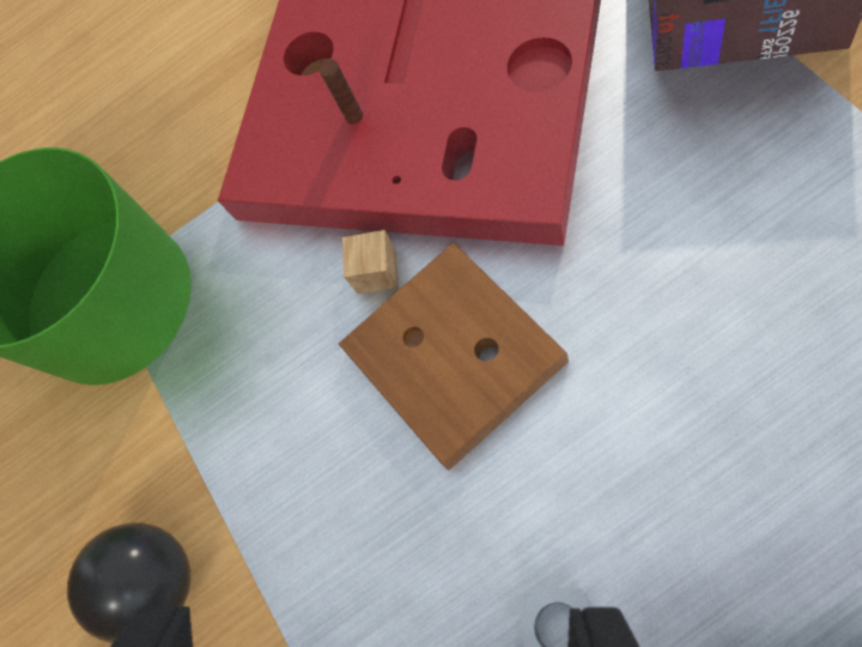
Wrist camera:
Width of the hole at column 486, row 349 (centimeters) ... 1 centimetre
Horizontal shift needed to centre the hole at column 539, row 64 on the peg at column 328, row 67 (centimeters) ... 8 centimetres
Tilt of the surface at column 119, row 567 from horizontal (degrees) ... 23°
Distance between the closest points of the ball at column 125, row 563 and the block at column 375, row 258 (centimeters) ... 12 centimetres
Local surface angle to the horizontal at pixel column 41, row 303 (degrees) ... 0°
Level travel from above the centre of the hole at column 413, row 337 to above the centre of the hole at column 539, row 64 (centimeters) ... 13 centimetres
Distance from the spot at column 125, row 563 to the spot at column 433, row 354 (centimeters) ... 13 centimetres
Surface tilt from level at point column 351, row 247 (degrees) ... 0°
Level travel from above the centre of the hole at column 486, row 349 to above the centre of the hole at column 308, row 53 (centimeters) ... 17 centimetres
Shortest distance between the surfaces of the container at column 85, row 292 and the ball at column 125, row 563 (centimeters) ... 7 centimetres
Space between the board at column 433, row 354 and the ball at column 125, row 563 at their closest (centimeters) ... 9 centimetres
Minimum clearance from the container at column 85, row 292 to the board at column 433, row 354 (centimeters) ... 8 centimetres
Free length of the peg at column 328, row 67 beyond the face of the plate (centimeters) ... 3 centimetres
